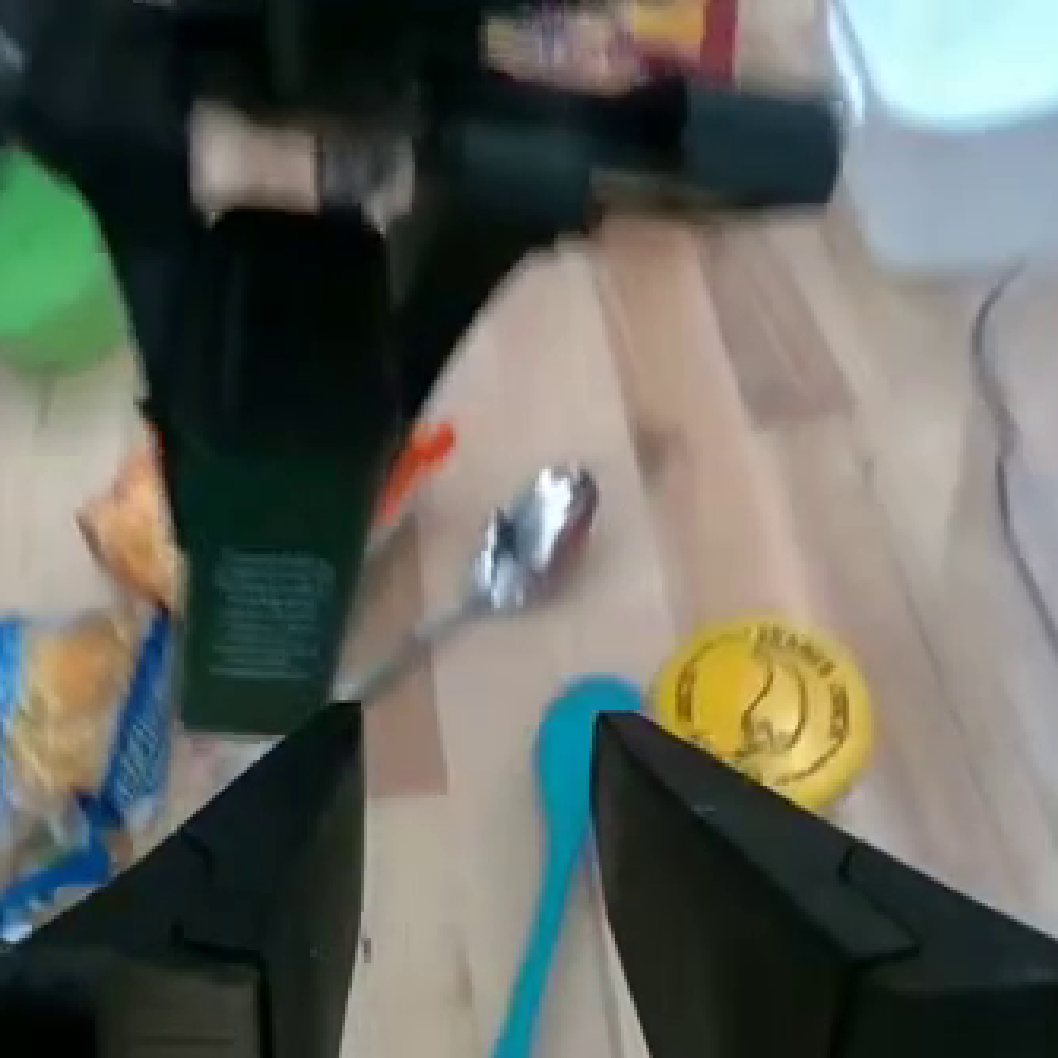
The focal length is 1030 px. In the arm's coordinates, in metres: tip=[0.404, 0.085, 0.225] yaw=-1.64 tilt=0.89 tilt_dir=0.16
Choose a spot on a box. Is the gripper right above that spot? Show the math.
Box: pixel (267, 540)
Going straight down, the gripper lands at: (644, 1003)
Offset right in the image ≈ -0.036 m
Offset up in the image ≈ 0.045 m
Image right, in the arm's axes = (cos(yaw), sin(yaw)) = (cos(-1.64), sin(-1.64)) = (-0.069, -0.998)
Image up, in the arm's axes = (-sin(yaw), cos(yaw)) = (0.998, -0.069)
Move = offset right × image right + offset up × image up = -0.036 × (-0.069, -0.998) + 0.045 × (0.998, -0.069) = (0.047, 0.033) m
Goal = tip + move = (0.404, 0.085) + (0.047, 0.033) = (0.451, 0.118) m
Length of the move = √(0.047² + 0.033²) = 0.057 m
Lined up (within 0.02 m)? 0.057 ≥ 0.02, so no
